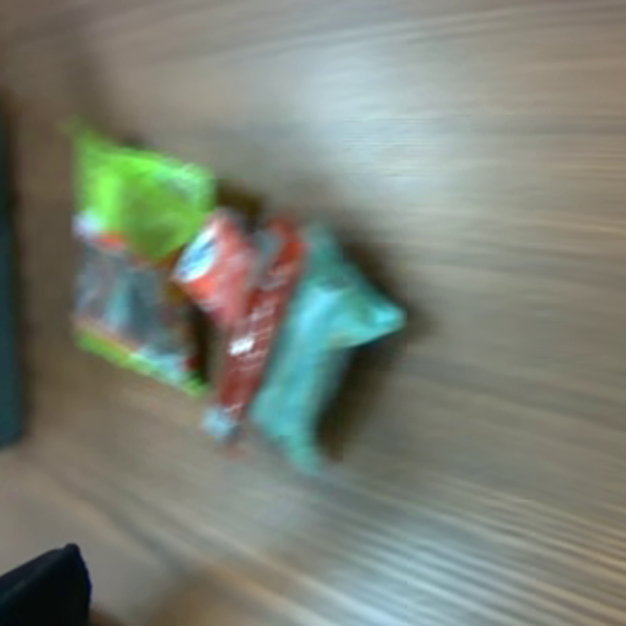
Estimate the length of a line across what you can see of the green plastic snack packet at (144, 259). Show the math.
Physical size ≈ 15.0 cm
Edges: (144, 151), (144, 372)
Size in the image = 372 - 151 = 221 px
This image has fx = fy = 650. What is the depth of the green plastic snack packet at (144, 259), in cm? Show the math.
Depth = focal length × physical size / size in the image = 650 × 15.0 / 221 = 44.1 cm
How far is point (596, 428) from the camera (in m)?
0.311
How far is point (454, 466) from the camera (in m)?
0.354
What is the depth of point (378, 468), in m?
0.380
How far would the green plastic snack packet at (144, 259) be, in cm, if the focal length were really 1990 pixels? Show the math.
Depth = focal length × physical size / size in the image = 1990 × 15.0 / 221 = 135.1 cm
